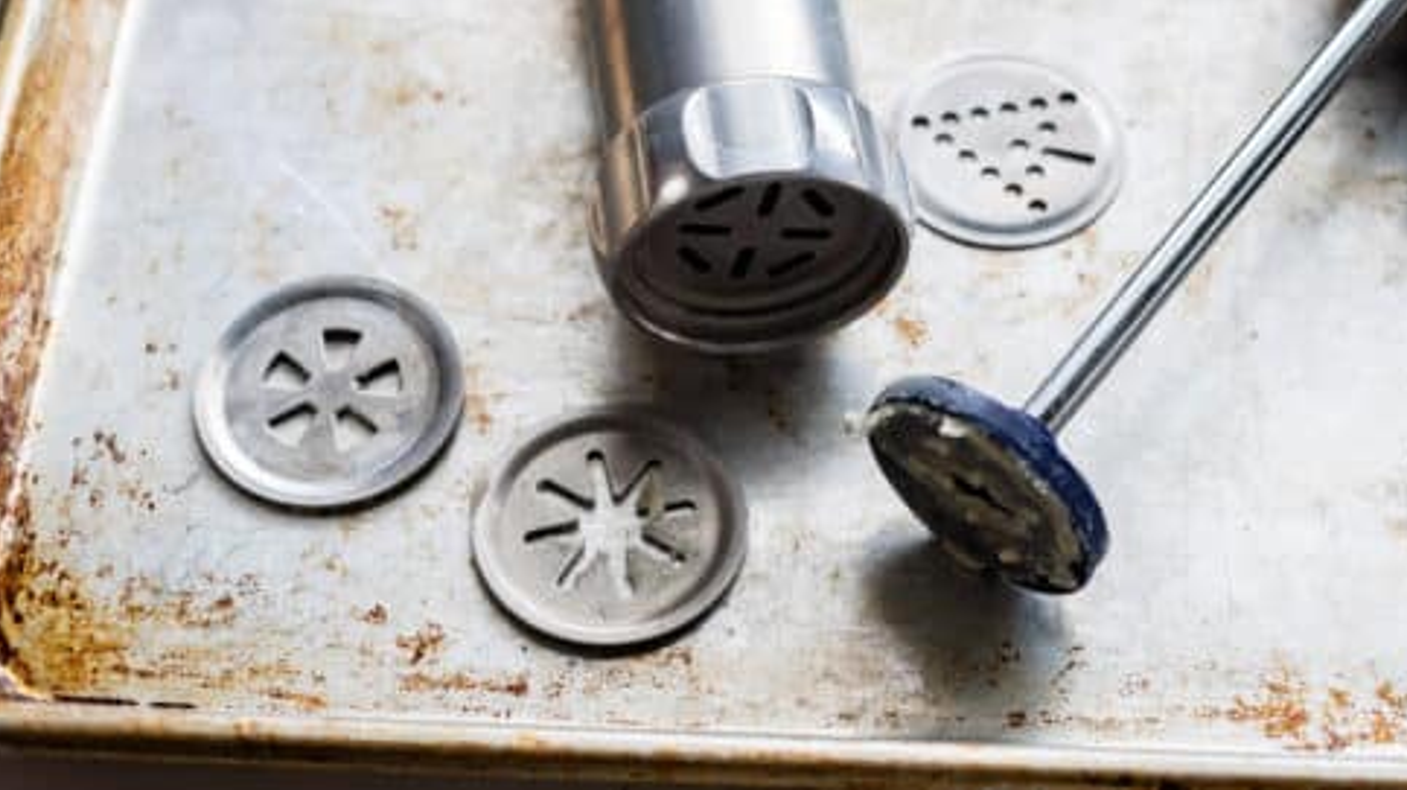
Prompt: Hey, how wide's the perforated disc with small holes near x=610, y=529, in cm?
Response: Around 5.0cm.

